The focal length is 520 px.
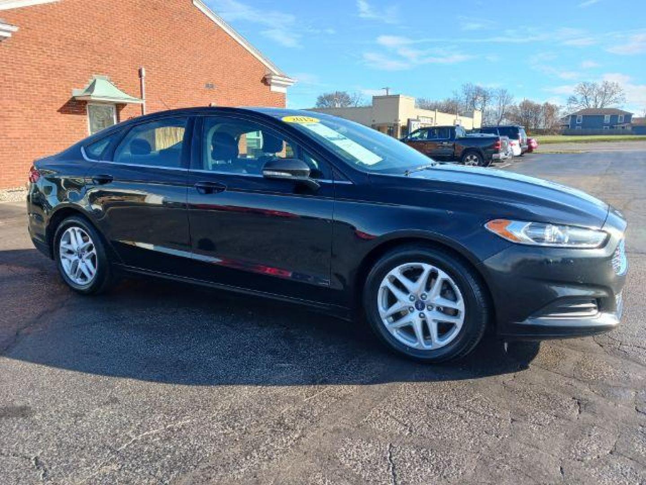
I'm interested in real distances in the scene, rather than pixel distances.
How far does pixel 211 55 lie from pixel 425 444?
1730cm

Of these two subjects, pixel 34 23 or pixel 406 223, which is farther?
pixel 34 23

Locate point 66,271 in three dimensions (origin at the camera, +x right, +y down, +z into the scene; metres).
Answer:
(-2.38, 0.27, 4.79)

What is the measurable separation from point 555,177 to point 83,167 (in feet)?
52.3

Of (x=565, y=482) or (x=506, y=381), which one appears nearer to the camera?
(x=565, y=482)

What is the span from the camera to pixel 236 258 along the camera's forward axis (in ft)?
12.6

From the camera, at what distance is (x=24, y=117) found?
40.9ft

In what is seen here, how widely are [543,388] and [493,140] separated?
18903mm

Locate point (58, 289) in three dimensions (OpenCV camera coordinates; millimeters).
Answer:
(-2529, 448, 4941)

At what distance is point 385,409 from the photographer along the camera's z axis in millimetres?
2818

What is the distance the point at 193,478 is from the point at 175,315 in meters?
2.11

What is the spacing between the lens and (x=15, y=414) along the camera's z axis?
2789mm

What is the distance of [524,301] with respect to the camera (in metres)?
2.99

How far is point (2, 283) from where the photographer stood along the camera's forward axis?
512cm

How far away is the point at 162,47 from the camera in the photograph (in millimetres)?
15852

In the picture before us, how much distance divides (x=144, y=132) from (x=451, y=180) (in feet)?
8.73

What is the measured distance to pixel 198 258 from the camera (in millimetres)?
4023

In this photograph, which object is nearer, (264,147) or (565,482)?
(565,482)

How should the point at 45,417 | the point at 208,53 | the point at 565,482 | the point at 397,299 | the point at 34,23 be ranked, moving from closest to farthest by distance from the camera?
the point at 565,482, the point at 45,417, the point at 397,299, the point at 34,23, the point at 208,53

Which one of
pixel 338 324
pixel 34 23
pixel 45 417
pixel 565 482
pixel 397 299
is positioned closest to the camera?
pixel 565 482

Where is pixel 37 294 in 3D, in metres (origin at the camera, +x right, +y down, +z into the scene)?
(-2.64, 0.48, 4.77)

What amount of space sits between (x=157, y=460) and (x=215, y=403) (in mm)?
533

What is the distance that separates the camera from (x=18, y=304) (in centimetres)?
452
